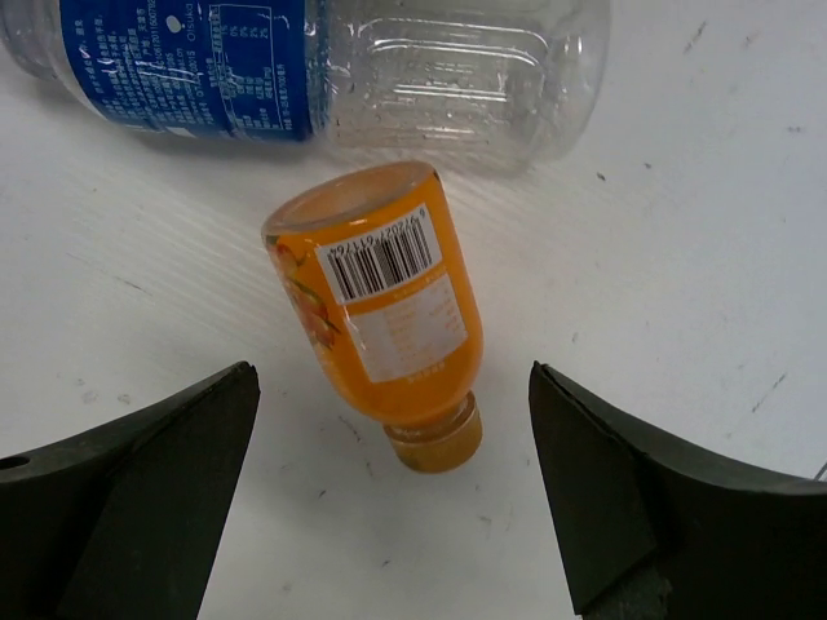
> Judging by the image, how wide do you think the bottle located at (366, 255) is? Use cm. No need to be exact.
Approx. 6 centimetres.
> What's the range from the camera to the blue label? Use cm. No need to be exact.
Approx. 15 centimetres.
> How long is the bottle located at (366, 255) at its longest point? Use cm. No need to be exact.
Approx. 12 centimetres.
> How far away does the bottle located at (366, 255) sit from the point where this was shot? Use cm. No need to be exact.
Approx. 15 centimetres.
